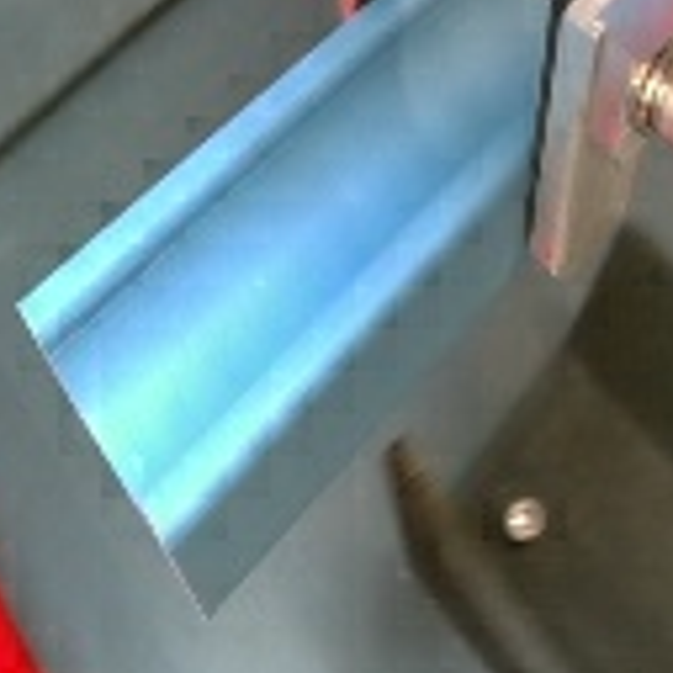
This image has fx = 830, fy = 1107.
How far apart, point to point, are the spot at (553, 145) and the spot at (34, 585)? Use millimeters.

227 millimeters

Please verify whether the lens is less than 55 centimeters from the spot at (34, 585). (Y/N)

Y

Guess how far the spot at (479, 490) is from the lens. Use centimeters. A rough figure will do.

27 centimeters

